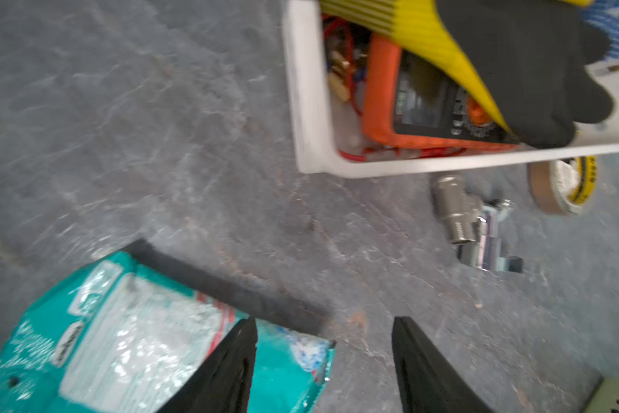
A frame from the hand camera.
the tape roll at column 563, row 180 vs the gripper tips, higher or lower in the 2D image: higher
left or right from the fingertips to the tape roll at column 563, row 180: right
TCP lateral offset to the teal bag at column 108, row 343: left 4 inches
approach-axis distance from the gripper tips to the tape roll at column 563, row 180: 7 inches
